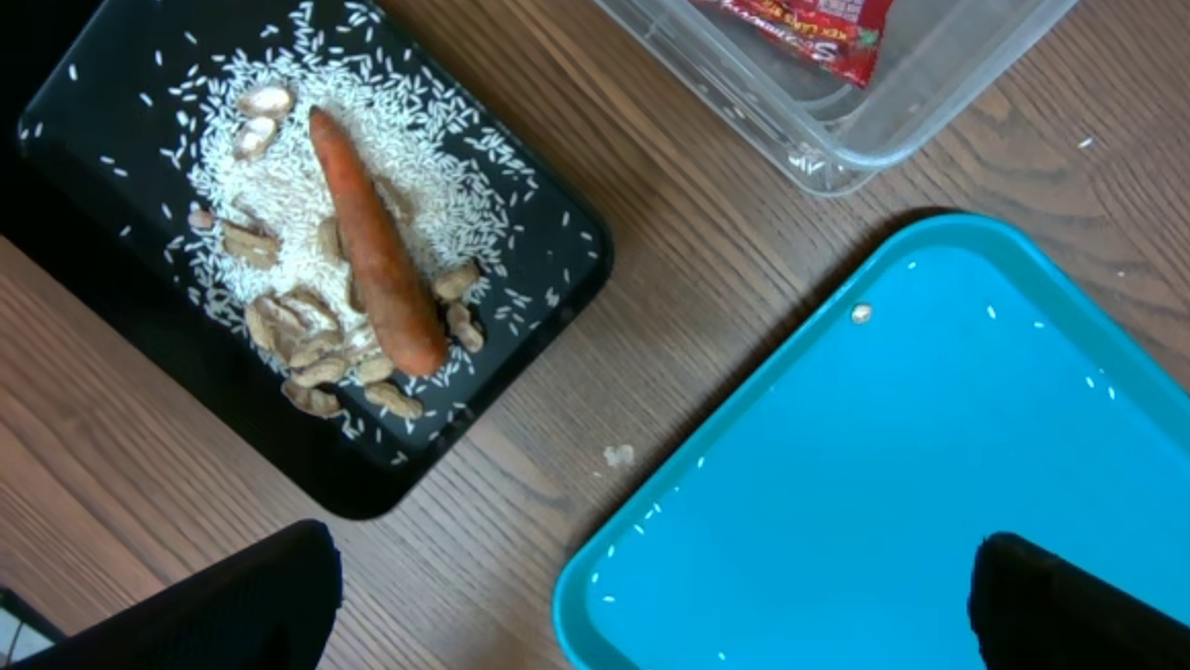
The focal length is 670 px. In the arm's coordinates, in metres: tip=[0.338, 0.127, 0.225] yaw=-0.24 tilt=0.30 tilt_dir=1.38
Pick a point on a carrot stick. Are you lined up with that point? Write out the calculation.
Carrot stick: pixel (398, 302)
Spot straight below the gripper: (664, 320)
Gap right in the image ~ -0.120 m
Gap up in the image ~ 0.010 m
Image right, in the arm's axes = (cos(yaw), sin(yaw)) = (cos(-0.24), sin(-0.24)) = (0.971, -0.238)
Image up, in the arm's axes = (-sin(yaw), cos(yaw)) = (0.238, 0.971)
Move = gap right * image right + gap up * image up = -0.120 * (0.971, -0.238) + 0.010 * (0.238, 0.971) = (-0.114, 0.038) m
New position = tip + move = (0.338, 0.127) + (-0.114, 0.038) = (0.224, 0.165) m
Length of the move = sqrt((-0.114)**2 + 0.038**2) = 0.120 m
Lined up (within 0.02 m)? 0.120 >= 0.02, so no
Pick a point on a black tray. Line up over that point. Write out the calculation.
Black tray: pixel (89, 119)
Spot straight below the gripper: (664, 320)
Gap right in the image ~ -0.277 m
Gap up in the image ~ 0.093 m
Image right, in the arm's axes = (cos(yaw), sin(yaw)) = (cos(-0.24), sin(-0.24)) = (0.971, -0.238)
Image up, in the arm's axes = (-sin(yaw), cos(yaw)) = (0.238, 0.971)
Move = gap right * image right + gap up * image up = -0.277 * (0.971, -0.238) + 0.093 * (0.238, 0.971) = (-0.247, 0.156) m
New position = tip + move = (0.338, 0.127) + (-0.247, 0.156) = (0.091, 0.283) m
Length of the move = sqrt((-0.247)**2 + 0.156**2) = 0.292 m
Already lined up (within 0.02 m)? 0.292 >= 0.02, so no
